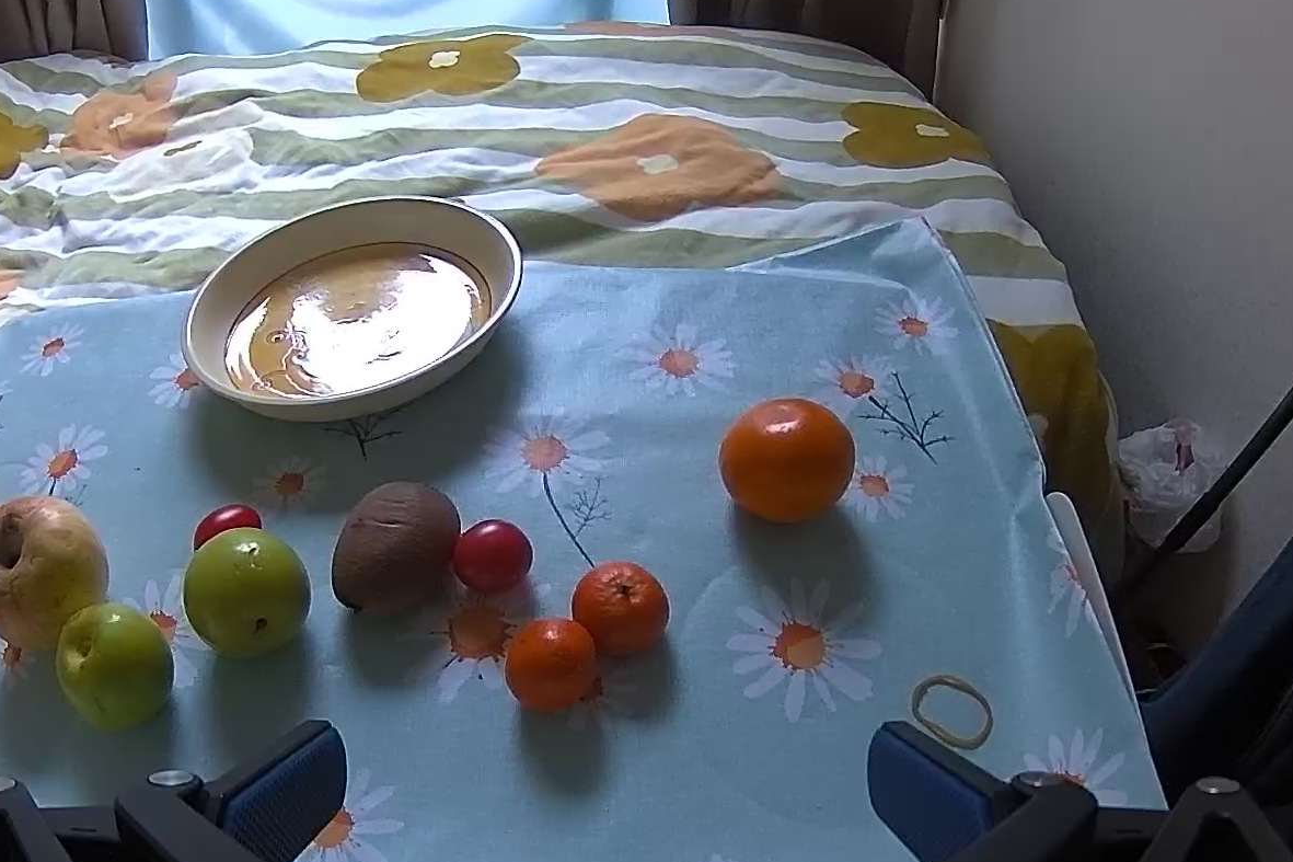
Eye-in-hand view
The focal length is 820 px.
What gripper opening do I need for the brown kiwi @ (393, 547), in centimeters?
~4.7 cm
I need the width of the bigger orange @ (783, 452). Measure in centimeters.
~6.0 cm
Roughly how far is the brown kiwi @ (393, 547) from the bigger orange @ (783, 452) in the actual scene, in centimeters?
~16.9 cm
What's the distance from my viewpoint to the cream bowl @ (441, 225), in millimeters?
~491 mm
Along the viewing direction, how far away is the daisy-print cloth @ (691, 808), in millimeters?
~292 mm
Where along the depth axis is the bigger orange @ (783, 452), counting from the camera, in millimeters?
~344 mm
